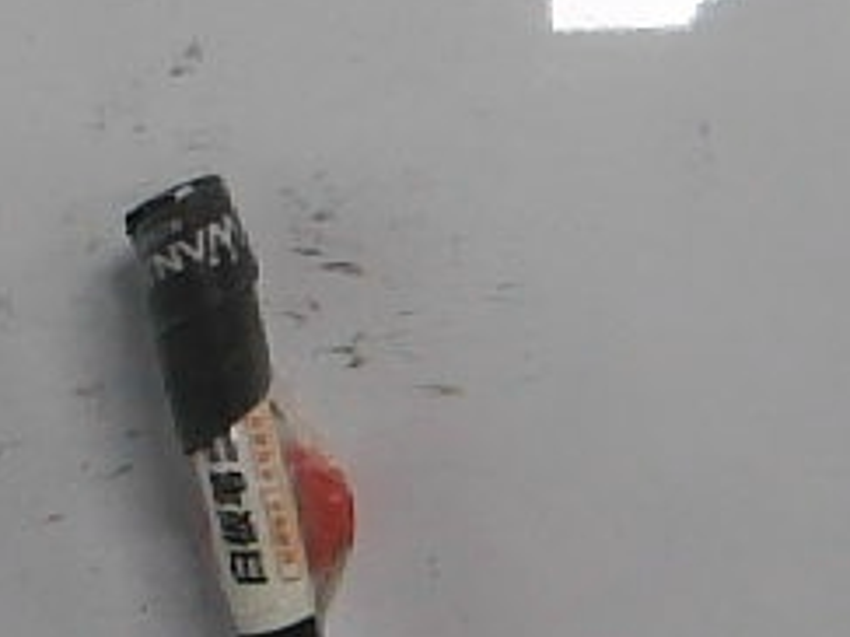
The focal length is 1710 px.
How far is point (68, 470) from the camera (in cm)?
33.7
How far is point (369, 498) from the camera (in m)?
0.34
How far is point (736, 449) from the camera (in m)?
0.34
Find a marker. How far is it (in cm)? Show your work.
Position in the image: (194, 246)
Edge pixels: (217, 571), (305, 549)
Span in pixels = √((305 − 217)² + (571 − 549)²) = 91 px
Actual span ≈ 1.6 cm
Distance = focal length × actual span ÷ span in pixels = 1710 × 1.6 ÷ 91 = 30.1 cm
